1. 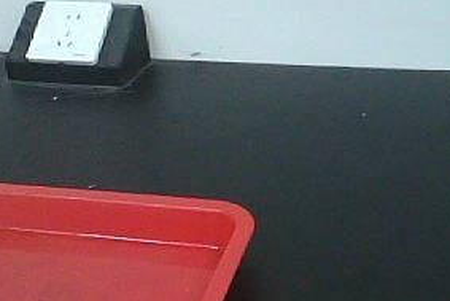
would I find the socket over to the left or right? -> left
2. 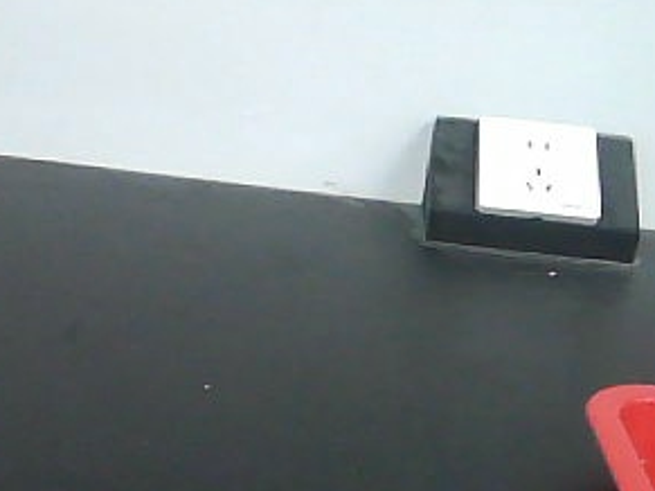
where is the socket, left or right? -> right
